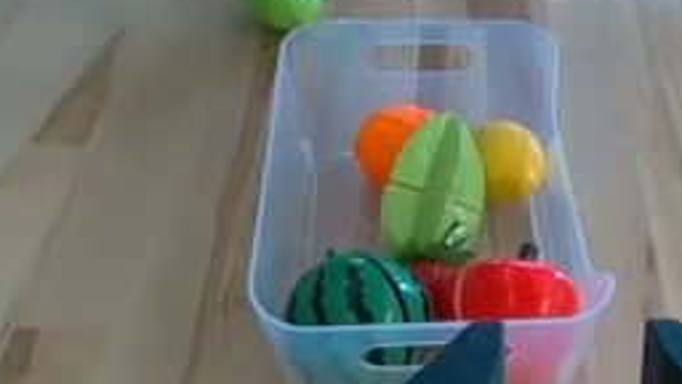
### distance camera the spot at pixel (129,204)
In centimeters, please.
Approximately 46.2 cm.

### What distance is the spot at pixel (635,324) from the camera at? In centimeters, please.
Approximately 39.8 cm.

### How far does the spot at pixel (102,4) lie from the point of view of this shot? In centimeters, please.
Approximately 58.7 cm.

### What depth would a depth sensor at the camera report for the spot at pixel (670,70)? In centimeters, please.
Approximately 53.9 cm.

### Does the camera see the spot at pixel (262,142) at a greater distance than the spot at pixel (456,350)?
Yes.

### How far is the spot at pixel (294,94) from where the picture was taken? In centimeters, please.
Approximately 45.8 cm.

### Kindly provide the distance between the spot at pixel (670,70) and the spot at pixel (635,324). In centimeters, please.
Approximately 21.3 cm.

